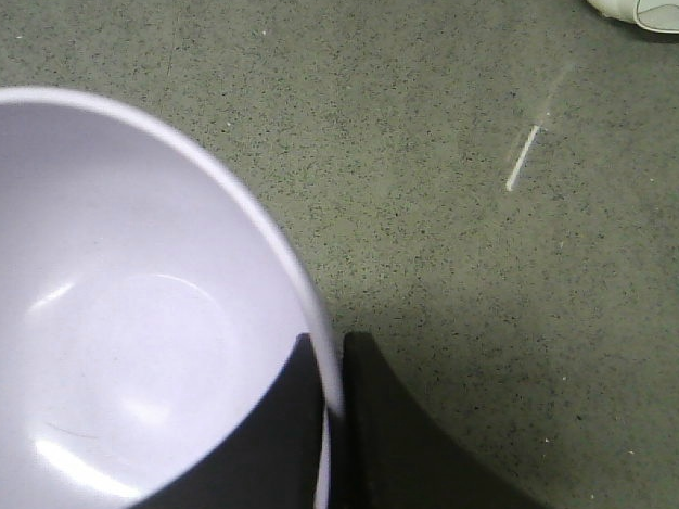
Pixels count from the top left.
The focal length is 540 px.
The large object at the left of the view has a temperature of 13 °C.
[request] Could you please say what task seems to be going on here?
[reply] Gripping or moving a bowl
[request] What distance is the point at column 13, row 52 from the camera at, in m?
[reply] 0.533
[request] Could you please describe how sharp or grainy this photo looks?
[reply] The photo looks somewhat grainy and a little soft.
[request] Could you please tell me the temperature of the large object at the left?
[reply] Its temperature is 13 °C.
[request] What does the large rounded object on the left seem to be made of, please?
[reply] It seems to be made of smooth, glossy plastic or ceramic.
